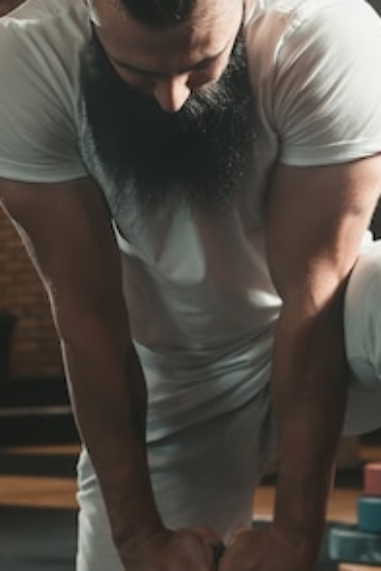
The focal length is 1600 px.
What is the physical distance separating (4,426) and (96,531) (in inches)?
248

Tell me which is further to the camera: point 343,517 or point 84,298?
point 343,517

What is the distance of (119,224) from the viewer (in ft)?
6.19

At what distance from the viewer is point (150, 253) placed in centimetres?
189

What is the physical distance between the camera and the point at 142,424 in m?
1.88

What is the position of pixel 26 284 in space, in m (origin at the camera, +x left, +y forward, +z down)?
(1.14, 11.11, -0.01)

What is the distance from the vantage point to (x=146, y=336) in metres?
2.03

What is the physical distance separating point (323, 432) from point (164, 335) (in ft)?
1.11

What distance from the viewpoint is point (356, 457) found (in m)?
6.45

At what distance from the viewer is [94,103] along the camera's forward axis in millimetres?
1760

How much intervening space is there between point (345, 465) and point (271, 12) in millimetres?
4572

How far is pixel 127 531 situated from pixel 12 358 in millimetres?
9464

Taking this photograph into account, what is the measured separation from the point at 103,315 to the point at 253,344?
25cm

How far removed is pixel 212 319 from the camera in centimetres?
196

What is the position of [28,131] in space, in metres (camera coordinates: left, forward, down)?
(0.18, 1.77, -0.17)

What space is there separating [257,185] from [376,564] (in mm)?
1449

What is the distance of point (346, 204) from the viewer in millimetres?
1727

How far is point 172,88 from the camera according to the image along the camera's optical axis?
1657 mm

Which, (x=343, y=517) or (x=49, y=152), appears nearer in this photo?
(x=49, y=152)

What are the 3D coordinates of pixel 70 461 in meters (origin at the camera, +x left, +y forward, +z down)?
(0.53, 7.12, 0.78)
